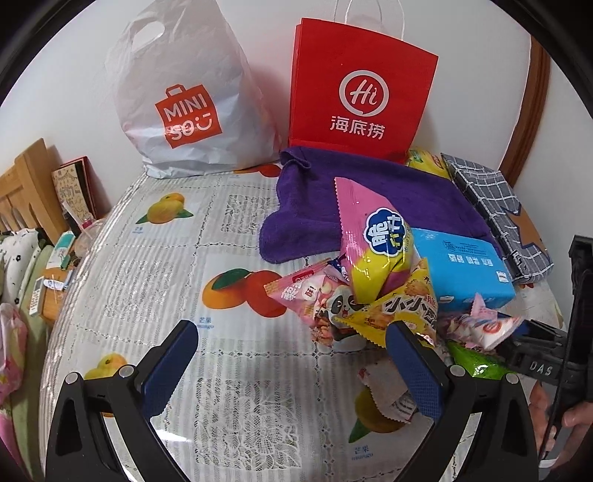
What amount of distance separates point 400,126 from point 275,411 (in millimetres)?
436

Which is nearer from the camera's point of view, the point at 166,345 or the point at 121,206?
the point at 166,345

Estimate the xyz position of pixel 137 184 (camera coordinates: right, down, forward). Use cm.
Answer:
(-27.7, -13.2, 32.4)

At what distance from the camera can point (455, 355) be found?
0.151m

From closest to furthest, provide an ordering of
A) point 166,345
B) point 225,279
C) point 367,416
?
point 166,345 < point 367,416 < point 225,279

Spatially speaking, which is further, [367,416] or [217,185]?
[217,185]

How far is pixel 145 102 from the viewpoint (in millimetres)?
225

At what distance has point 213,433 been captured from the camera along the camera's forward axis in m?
0.124

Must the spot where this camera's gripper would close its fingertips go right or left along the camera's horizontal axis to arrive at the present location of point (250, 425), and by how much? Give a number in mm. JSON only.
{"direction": "left", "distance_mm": 31}

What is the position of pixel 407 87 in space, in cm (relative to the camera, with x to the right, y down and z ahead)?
(18.8, -27.8, 26.0)

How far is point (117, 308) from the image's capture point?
0.590ft

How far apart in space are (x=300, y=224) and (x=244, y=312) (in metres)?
0.102

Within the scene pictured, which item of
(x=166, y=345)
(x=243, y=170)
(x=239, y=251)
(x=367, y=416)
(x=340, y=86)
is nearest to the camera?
(x=166, y=345)

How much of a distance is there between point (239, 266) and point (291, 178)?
13.7 cm

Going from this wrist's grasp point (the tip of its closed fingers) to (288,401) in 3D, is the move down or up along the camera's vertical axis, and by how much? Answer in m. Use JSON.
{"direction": "down", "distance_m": 0.076}

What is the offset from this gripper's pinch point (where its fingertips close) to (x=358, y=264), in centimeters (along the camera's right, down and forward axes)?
(4.9, -2.9, 3.5)

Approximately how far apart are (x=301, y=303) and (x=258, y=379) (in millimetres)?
71

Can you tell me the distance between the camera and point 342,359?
0.177 meters

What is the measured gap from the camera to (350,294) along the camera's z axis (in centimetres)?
16.9

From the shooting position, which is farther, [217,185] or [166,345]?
[217,185]

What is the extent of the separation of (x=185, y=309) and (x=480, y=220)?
17.60 inches

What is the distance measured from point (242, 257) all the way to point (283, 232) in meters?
0.052

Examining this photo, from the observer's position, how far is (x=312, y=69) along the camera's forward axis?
0.842 ft

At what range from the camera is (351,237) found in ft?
0.557

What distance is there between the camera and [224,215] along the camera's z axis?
0.918 feet

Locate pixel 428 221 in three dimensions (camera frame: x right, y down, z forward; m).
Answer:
(0.220, -0.059, 0.317)

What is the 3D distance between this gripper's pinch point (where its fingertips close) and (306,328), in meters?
0.071
